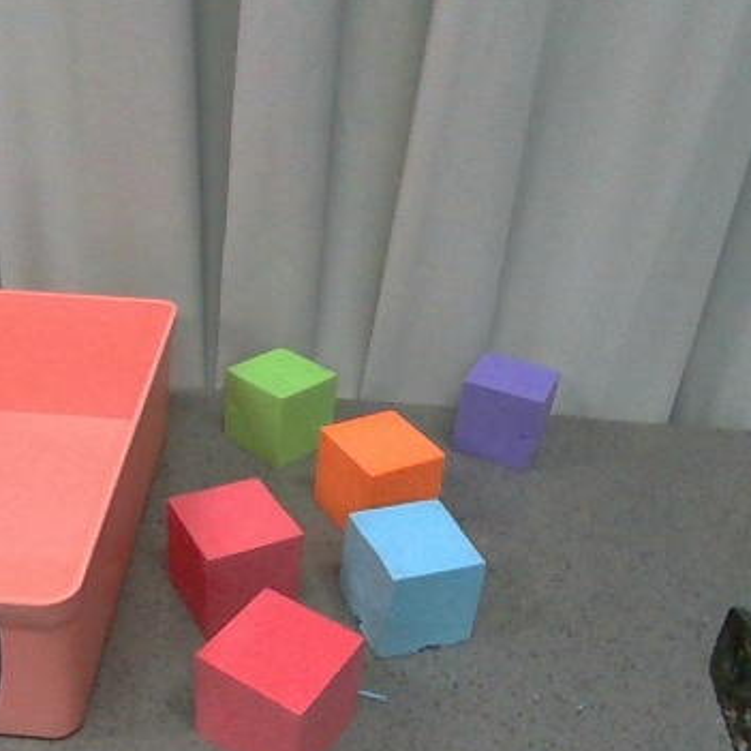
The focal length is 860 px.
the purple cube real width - 2.6 inches
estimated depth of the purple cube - 24.8 inches
